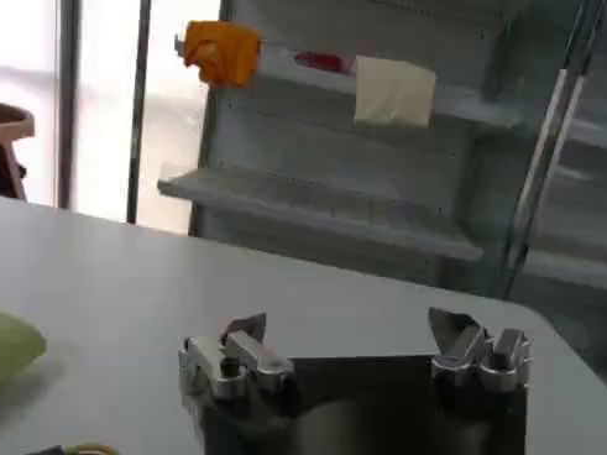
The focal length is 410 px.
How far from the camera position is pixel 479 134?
133.4 centimetres

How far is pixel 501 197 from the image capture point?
1177mm

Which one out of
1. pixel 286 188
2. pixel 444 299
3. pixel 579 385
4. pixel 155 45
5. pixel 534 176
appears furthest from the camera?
pixel 155 45

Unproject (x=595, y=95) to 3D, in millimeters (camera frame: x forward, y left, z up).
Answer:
(1227, -932, 422)

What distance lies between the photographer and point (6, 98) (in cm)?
185.0

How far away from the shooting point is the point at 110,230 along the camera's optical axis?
22.63 inches

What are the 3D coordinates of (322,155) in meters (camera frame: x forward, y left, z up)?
(1.441, -0.067, 0.252)

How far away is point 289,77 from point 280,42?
0.402m

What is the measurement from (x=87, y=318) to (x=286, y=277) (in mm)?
226

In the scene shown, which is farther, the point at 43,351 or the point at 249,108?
the point at 249,108

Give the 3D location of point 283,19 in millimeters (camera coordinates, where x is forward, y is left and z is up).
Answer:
(1379, 64, 691)

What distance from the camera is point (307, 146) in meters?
1.441

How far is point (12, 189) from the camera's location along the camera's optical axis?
5.305 feet

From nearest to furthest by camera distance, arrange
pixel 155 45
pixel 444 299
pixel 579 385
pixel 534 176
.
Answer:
1. pixel 579 385
2. pixel 444 299
3. pixel 534 176
4. pixel 155 45

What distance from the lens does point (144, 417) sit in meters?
0.271

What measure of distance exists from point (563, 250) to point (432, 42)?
79.2 centimetres

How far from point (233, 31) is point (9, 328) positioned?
3.058ft

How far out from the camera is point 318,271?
563 mm

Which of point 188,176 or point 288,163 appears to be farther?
point 288,163

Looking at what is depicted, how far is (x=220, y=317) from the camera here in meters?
0.406

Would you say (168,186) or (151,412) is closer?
(151,412)

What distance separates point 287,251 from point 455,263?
24.03 inches

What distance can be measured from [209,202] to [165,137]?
2.425 feet
